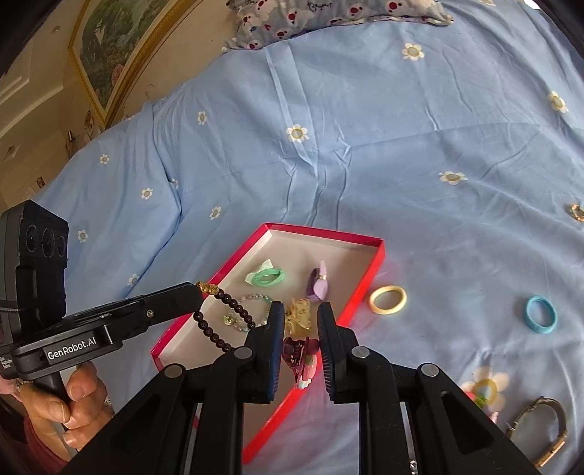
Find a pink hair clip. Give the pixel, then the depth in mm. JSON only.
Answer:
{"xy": [299, 359], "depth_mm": 110}

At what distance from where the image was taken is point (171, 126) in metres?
0.671

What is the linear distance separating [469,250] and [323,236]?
19.4 centimetres

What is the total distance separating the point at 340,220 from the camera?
360 millimetres

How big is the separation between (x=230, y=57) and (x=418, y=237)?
0.636m

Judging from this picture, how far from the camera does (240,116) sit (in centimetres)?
51.9

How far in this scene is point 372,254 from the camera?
26.9 centimetres

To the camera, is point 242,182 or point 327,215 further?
point 242,182

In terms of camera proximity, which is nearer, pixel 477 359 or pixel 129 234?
pixel 477 359

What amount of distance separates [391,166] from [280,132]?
0.827 ft

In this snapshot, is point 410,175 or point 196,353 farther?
point 410,175

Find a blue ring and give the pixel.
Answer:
[541,313]

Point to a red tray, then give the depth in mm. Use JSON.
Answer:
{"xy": [324, 235], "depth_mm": 316}

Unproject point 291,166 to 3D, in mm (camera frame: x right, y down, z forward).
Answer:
(-2, -160, 505)

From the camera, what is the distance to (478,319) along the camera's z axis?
147 mm

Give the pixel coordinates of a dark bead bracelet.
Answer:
[222, 322]

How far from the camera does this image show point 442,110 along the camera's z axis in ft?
1.041

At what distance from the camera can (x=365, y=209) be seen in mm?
331

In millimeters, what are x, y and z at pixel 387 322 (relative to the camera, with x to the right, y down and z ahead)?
(92, 82, 198)

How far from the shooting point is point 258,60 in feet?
1.477

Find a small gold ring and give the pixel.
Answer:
(578, 213)

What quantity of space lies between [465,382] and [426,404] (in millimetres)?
132

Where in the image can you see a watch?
(545, 427)
